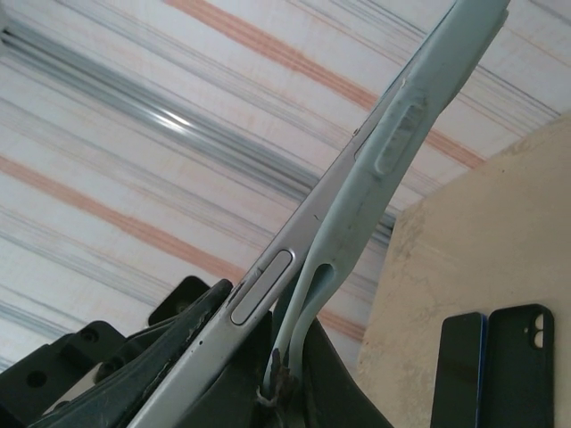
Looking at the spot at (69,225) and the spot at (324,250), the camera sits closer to the spot at (324,250).
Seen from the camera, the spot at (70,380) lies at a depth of 14 cm.
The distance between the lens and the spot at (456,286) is 50 cm.
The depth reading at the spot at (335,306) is 76 cm.
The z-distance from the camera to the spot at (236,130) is 77 cm.
